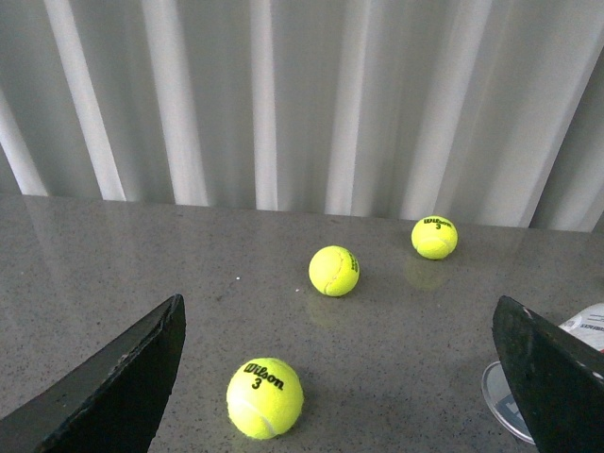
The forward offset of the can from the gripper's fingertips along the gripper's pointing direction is 0.177 m.
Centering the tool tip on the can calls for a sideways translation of 0.255 m right.
